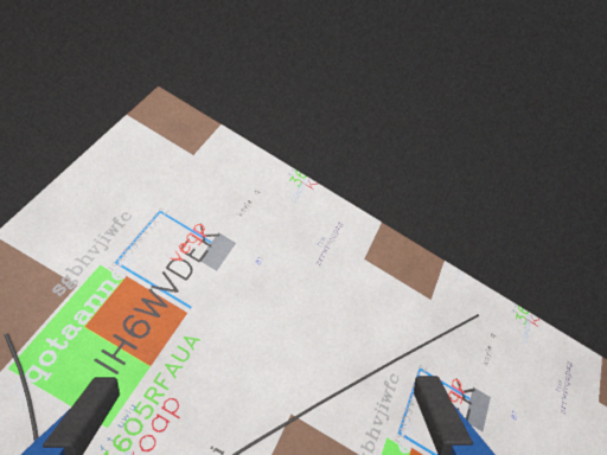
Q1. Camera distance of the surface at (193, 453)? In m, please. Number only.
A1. 0.344

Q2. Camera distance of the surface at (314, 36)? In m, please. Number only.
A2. 1.557

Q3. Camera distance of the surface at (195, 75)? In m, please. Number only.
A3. 1.314

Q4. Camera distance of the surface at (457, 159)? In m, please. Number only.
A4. 1.481

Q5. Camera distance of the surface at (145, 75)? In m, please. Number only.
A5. 1.260

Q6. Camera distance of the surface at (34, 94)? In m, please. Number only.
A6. 1.129

